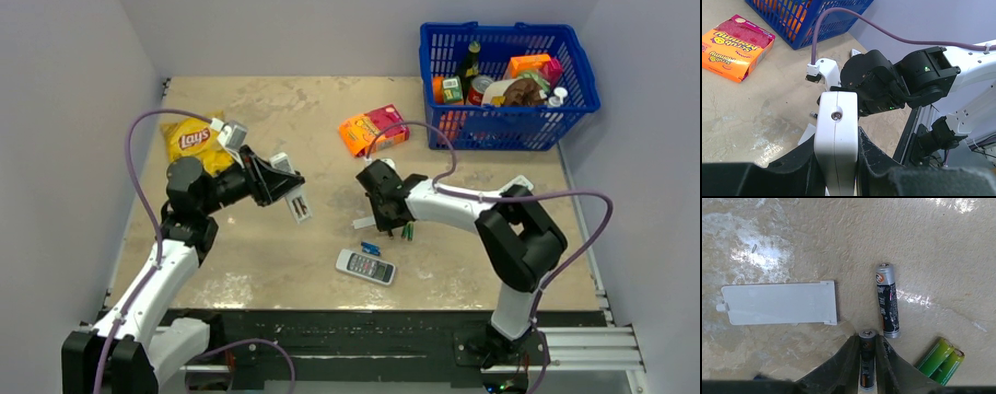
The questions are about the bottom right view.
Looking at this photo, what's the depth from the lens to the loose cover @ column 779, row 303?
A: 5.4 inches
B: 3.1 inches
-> A
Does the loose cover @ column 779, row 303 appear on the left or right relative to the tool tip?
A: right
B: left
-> B
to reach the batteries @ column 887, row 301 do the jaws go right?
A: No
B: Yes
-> B
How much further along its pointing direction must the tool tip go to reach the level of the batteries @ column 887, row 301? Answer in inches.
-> 0.3 inches.
